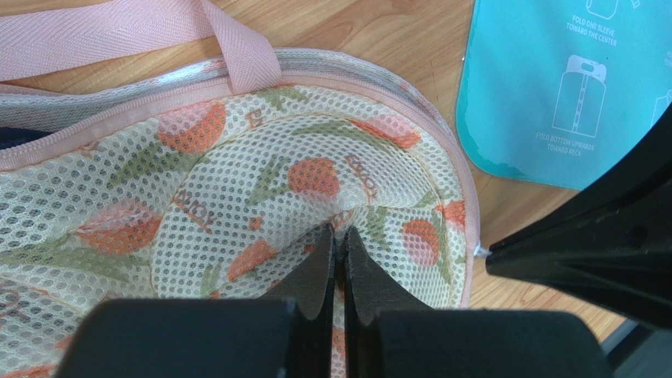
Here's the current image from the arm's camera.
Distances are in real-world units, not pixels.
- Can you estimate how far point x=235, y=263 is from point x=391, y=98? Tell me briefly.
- Looks like 0.09 m.
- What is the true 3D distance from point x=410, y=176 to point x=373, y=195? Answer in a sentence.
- It's about 0.02 m.
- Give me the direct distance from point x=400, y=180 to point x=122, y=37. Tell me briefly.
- Around 0.13 m.
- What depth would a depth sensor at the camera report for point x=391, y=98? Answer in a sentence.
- It's roughly 0.15 m from the lens.
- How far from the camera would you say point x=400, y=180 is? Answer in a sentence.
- Point x=400, y=180 sits about 0.16 m away.
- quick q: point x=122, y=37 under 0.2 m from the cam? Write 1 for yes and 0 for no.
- 1
